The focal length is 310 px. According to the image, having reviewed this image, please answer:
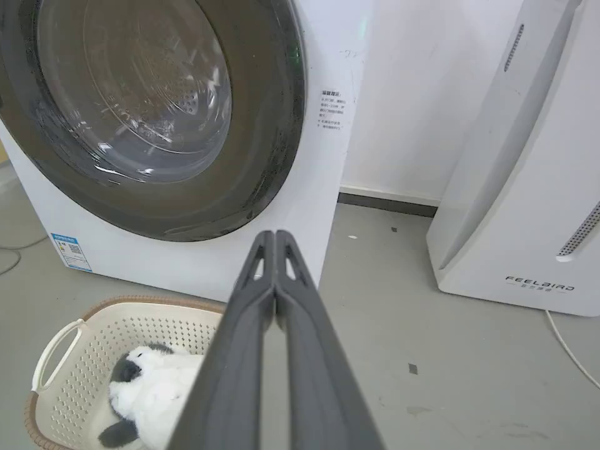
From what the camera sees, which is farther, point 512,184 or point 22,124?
point 512,184

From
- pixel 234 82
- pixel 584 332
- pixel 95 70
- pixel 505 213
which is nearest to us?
pixel 234 82

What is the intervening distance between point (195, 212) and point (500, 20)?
0.79m

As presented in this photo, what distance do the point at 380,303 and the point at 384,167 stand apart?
41.5 cm

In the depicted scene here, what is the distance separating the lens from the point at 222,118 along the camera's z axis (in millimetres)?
452

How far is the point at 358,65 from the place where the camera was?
35.0 centimetres

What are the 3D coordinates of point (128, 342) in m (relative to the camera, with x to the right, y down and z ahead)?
(-0.322, 0.223, 0.548)

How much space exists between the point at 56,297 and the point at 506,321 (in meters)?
1.04

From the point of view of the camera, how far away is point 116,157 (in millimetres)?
493

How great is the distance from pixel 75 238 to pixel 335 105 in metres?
0.60

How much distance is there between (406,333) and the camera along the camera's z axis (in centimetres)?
69.5

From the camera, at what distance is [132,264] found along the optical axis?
632mm

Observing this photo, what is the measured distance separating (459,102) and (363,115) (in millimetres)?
236

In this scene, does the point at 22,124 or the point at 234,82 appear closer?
the point at 234,82

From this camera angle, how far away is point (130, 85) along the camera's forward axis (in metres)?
0.44

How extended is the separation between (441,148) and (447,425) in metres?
0.67

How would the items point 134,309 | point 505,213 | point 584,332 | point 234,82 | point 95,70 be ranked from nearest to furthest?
point 234,82 → point 95,70 → point 134,309 → point 505,213 → point 584,332

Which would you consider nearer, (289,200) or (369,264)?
(289,200)

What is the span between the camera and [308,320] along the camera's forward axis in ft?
0.24

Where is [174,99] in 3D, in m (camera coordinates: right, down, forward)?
(-0.189, -0.192, 0.448)

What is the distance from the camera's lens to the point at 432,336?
694 millimetres

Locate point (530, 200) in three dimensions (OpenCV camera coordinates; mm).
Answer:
(410, -43, 580)

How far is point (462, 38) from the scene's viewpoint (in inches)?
28.90
